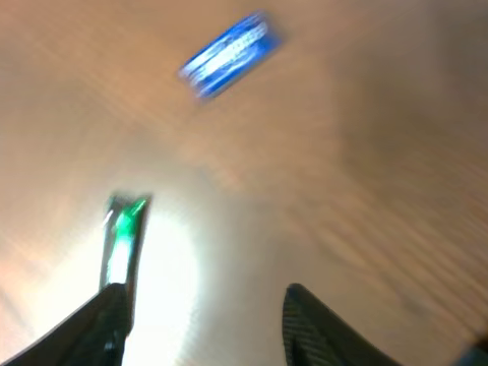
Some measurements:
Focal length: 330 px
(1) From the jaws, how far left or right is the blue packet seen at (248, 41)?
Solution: right by 0.043 metres
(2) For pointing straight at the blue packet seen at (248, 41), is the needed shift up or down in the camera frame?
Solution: up
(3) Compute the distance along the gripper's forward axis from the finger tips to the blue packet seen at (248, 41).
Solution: about 0.265 metres
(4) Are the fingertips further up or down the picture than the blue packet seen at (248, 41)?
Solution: down
